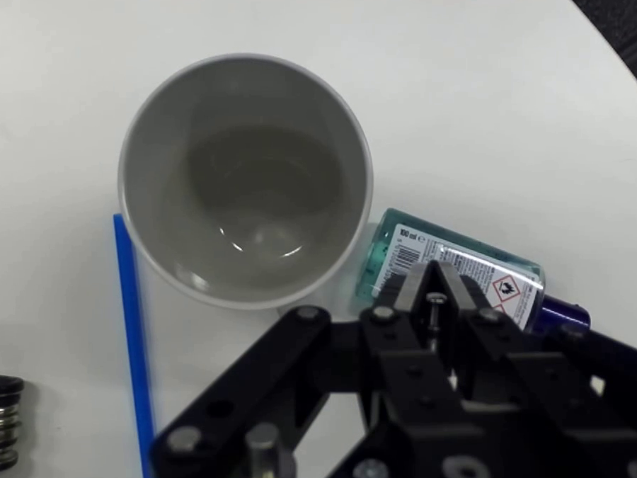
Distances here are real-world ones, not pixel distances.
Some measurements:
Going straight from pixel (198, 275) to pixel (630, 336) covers 23.6cm.
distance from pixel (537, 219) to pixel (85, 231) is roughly 25.1cm
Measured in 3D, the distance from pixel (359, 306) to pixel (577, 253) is 12.6cm.
